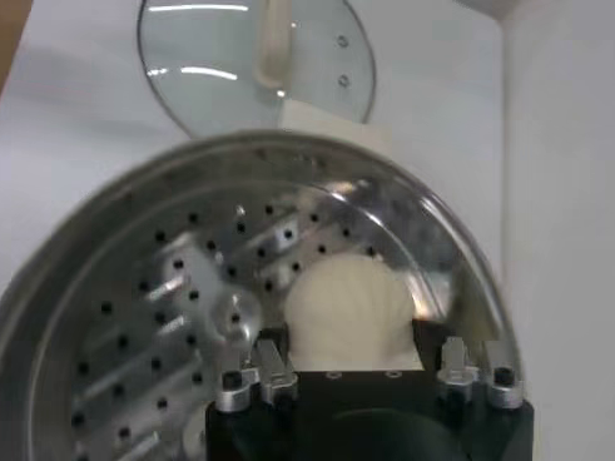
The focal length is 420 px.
When the cover seen at (258, 56) and pixel (92, 425) are compared by camera distance, the farther is the cover seen at (258, 56).
The cover seen at (258, 56) and pixel (107, 441) are 403 mm apart.
Of pixel (556, 410) and pixel (242, 263), the lower depth value goes to pixel (242, 263).
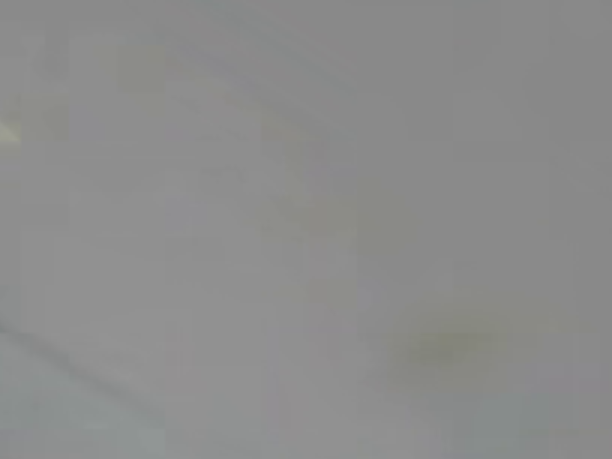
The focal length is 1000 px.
Pixel (544, 256) and pixel (553, 448) are 122 mm apart.
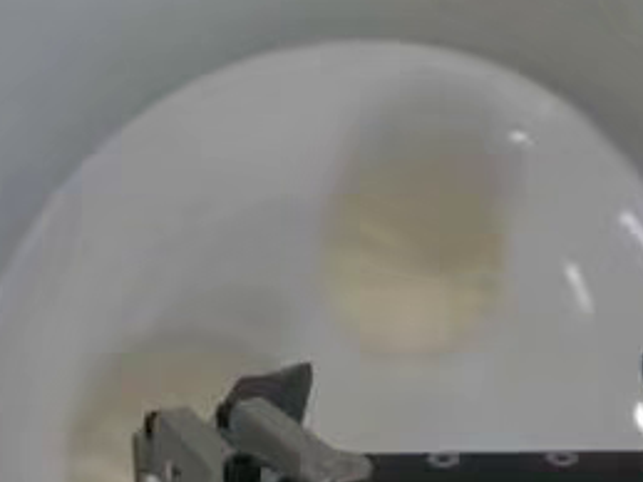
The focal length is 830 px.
The plate seen at (43, 277) and pixel (338, 406) are 129 mm apart.
